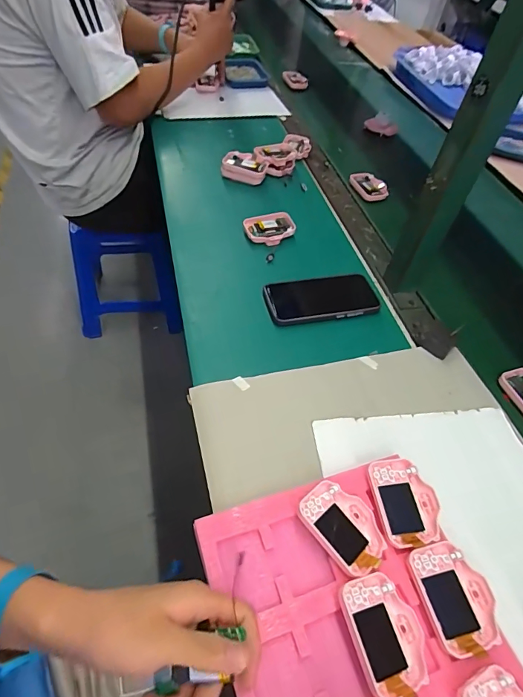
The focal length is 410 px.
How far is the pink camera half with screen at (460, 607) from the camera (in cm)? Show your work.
Edge pixels: (434, 543), (481, 653)
Physical size parallel to the image plane ≈ 10.7 cm
Size in pixels = √((481 − 434)² + (653 − 543)²) = 120 px
Depth = focal length × physical size / size in pixels = 410 × 10.7 / 120 = 36.6 cm
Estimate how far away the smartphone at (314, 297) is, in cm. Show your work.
Edge pixels: (266, 305), (375, 293)
Physical size parallel to the image plane ≈ 16.2 cm
Size in pixels = √((375 − 266)² + (305 − 293)²) = 110 px
Depth = focal length × physical size / size in pixels = 410 × 16.2 / 110 = 60.4 cm
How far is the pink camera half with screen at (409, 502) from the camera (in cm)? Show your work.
Edge pixels: (393, 455), (420, 546)
Physical size parallel to the image plane ≈ 9.7 cm
Size in pixels = √((420 − 393)² + (546 − 455)²) = 95 px
Depth = focal length × physical size / size in pixels = 410 × 9.7 / 95 = 41.9 cm
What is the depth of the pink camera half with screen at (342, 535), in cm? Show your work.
Edge pixels: (312, 488), (379, 566)
Physical size parallel to the image plane ≈ 10.0 cm
Size in pixels = √((379 − 312)² + (566 − 488)²) = 103 px
Depth = focal length × physical size / size in pixels = 410 × 10.0 / 103 = 39.8 cm
